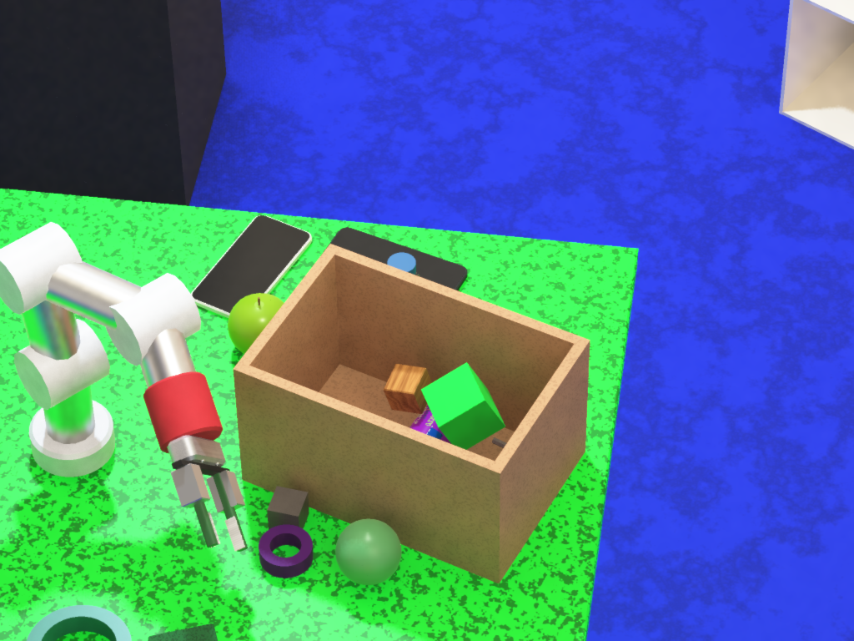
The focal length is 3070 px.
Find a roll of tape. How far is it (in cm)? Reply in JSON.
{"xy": [285, 563], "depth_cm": 309.7}
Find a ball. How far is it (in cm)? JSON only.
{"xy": [368, 552], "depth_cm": 305.5}
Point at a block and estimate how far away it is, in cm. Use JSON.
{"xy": [288, 507], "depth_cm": 312.9}
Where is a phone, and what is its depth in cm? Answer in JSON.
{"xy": [251, 264], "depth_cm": 340.6}
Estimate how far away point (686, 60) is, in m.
4.569
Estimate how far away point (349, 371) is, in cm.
330.0
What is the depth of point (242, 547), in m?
3.030
